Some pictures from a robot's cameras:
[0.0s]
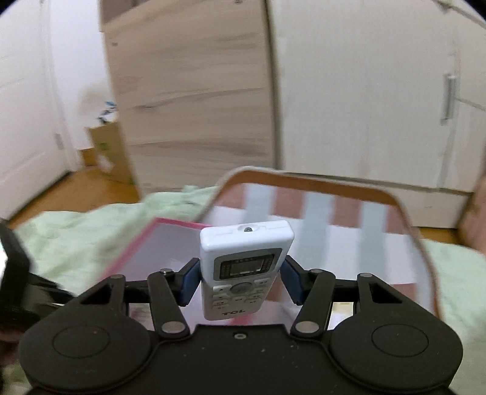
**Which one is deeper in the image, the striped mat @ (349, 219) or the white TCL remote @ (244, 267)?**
striped mat

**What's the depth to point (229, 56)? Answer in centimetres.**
38.1

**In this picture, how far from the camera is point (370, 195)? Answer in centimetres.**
44.3

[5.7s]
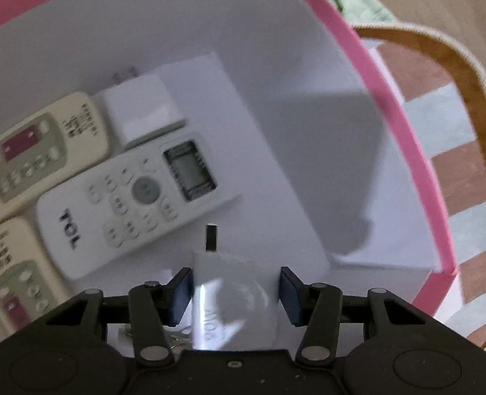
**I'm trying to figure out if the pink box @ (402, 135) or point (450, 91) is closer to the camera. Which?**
pink box @ (402, 135)

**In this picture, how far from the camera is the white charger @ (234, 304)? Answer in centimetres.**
11.5

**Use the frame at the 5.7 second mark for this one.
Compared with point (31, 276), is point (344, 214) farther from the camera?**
Yes

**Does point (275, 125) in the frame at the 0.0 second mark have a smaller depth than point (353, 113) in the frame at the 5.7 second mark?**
No

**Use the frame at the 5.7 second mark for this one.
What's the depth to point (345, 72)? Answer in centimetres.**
11.5

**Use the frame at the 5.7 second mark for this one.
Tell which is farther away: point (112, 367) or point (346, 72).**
point (346, 72)

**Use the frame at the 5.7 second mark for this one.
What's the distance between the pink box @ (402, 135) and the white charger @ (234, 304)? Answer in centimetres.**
10.9

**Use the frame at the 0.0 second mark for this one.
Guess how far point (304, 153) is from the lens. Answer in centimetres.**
43.4

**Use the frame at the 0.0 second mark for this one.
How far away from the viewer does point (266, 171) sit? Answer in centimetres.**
49.4

